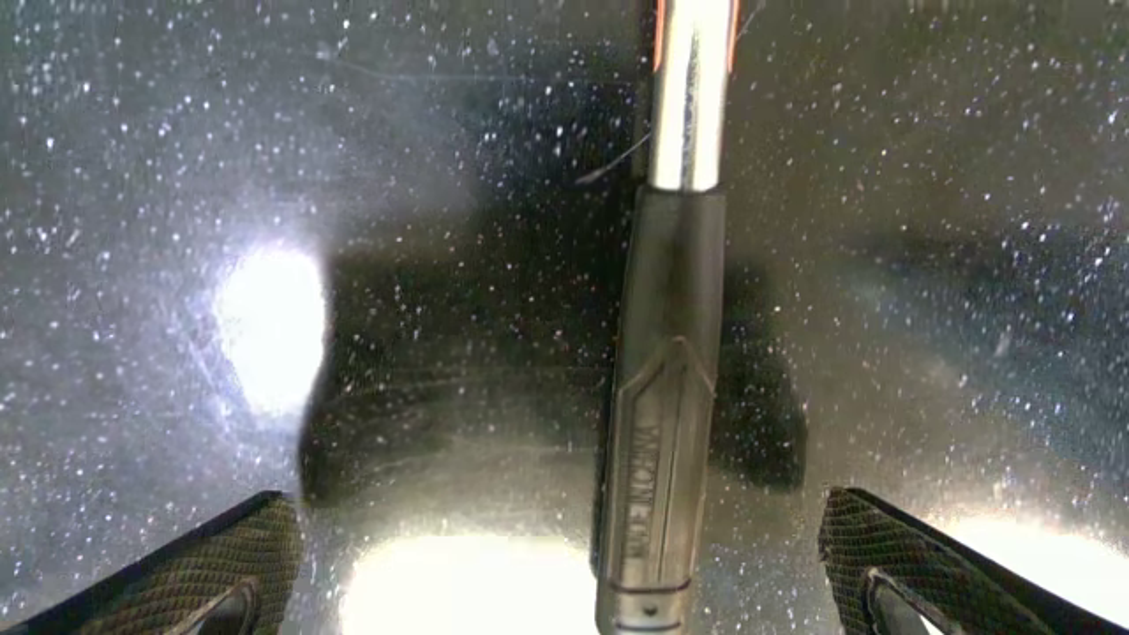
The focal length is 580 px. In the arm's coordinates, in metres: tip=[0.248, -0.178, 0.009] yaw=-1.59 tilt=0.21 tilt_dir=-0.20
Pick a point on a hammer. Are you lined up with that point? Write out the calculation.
Hammer: at (662, 388)
Going straight down, the gripper lands at: (562, 491)
Error right in the picture ≈ 0.016 m
Error up in the picture ≈ 0.022 m
Picture right, in the arm's axes = (cos(yaw), sin(yaw)) = (cos(-1.59), sin(-1.59)) = (-0.019, -1.000)
Picture up, in the arm's axes = (-sin(yaw), cos(yaw)) = (1.000, -0.019)
Move = error right * picture right + error up * picture up = 0.016 * (-0.019, -1.000) + 0.022 * (1.000, -0.019) = (0.022, -0.016) m
Goal = tip + move = (0.248, -0.178) + (0.022, -0.016) = (0.270, -0.194) m
Distance to move = sqrt(0.022^2 + (-0.016)^2) = 0.027 m
Lined up (within 0.02 m)? 0.027 >= 0.02, so no
